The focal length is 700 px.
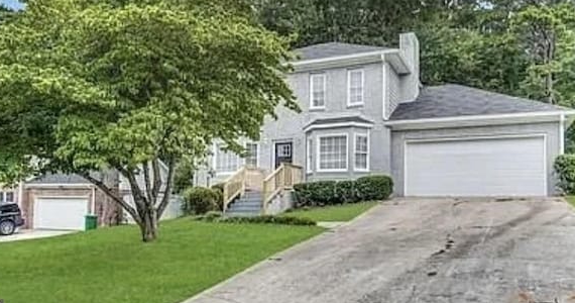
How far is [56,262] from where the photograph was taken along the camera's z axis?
1158 cm

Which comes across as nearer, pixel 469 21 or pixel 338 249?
pixel 338 249

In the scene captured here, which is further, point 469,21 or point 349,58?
point 469,21

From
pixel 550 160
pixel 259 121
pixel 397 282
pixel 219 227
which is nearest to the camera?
pixel 397 282

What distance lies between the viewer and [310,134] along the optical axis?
2378cm

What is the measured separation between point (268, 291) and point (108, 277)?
2479 millimetres

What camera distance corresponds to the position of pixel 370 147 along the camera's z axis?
23406 millimetres

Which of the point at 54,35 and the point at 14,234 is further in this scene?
the point at 14,234

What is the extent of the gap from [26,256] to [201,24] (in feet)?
17.8

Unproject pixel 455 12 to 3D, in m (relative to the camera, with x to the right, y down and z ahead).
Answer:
(8.60, -7.10, 35.84)

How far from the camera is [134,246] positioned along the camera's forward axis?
13.1m

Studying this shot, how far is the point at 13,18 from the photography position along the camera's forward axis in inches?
452

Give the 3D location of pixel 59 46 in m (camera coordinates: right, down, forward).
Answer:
(-3.56, -1.62, 10.80)

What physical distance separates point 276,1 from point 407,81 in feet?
44.1

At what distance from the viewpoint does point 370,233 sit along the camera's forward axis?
14379 millimetres

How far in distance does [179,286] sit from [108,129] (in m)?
2.55

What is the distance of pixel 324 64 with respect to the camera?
946 inches

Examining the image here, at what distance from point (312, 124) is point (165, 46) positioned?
1300 centimetres

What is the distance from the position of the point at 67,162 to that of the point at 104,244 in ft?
10.7

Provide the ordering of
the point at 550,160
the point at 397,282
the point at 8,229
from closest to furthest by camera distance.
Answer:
1. the point at 397,282
2. the point at 550,160
3. the point at 8,229

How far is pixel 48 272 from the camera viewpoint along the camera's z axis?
10498 mm

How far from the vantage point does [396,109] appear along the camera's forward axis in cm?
2441

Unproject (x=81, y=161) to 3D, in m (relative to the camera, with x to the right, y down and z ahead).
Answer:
(-2.92, 0.14, 9.84)
